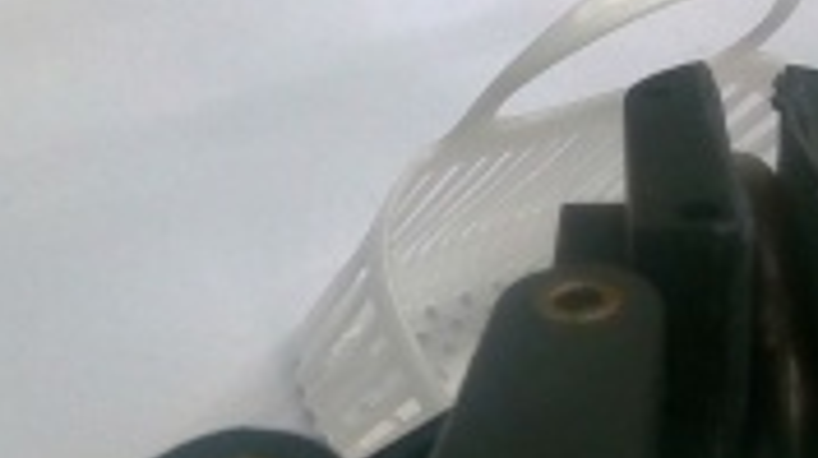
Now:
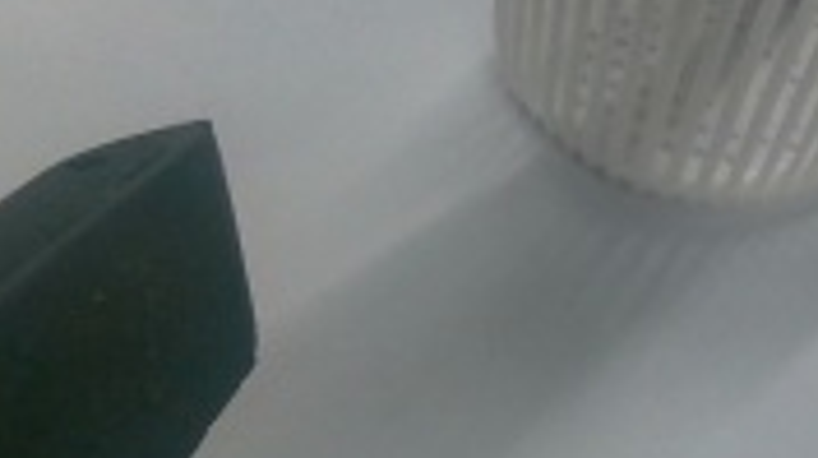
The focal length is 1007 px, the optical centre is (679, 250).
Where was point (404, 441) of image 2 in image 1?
out of view
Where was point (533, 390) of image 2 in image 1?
out of view
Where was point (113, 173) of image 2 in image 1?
on the gripper
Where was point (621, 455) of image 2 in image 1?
out of view
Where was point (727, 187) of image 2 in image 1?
out of view
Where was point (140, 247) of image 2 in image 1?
on the gripper
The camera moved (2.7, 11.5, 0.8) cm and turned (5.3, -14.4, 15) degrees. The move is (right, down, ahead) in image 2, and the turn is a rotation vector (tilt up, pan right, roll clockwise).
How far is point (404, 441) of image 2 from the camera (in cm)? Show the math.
In image 1: out of view, so can't triangulate
Estimated depth ~ 20.2 cm
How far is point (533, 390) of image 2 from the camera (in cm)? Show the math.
In image 1: out of view, so can't triangulate
Estimated depth ~ 21.5 cm
